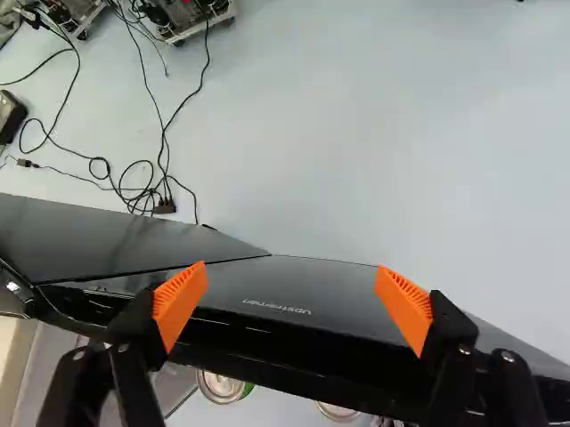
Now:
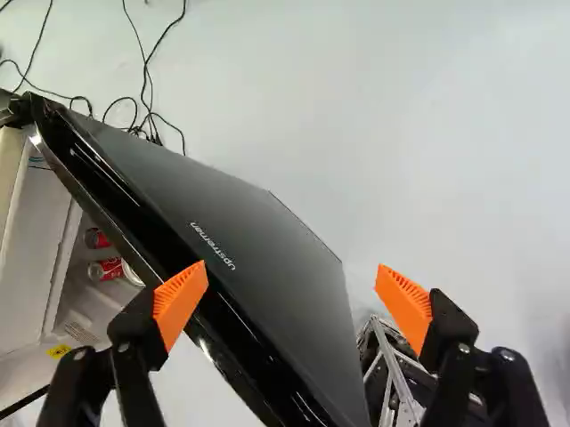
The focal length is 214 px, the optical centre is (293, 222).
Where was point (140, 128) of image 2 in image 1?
[155, 190]
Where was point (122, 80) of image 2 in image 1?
[140, 144]
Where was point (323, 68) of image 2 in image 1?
[330, 138]
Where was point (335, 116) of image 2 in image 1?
[343, 182]
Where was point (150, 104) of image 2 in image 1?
[165, 168]
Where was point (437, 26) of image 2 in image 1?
[439, 99]
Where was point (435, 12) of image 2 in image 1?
[437, 87]
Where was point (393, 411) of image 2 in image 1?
out of view
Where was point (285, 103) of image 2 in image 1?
[294, 170]
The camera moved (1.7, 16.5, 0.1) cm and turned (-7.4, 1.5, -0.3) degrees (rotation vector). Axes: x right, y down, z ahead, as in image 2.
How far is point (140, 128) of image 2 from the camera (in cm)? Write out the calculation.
In image 1: (155, 190)
Lens distortion: small
Corrected for the turn = (155, 190) rotated by (7.4, -1.5, 0.3) degrees = (143, 159)
Disparity in y = 159 − 128 = 31 px
Pixels from centre = 159 − 222 = -63 px
Depth = (focal length × move down − pixels from centre × move ahead) ÷ disparity = (214 × 16.5 − (-63) × 0.1) ÷ 31 = (3531 − (-6.3)) ÷ 31 = 3537.3 ÷ 31 = 114.1 cm
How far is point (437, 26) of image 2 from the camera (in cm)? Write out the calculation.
In image 1: (439, 99)
Lens distortion: too large to triangulate
Depth ≈ 85.0 cm
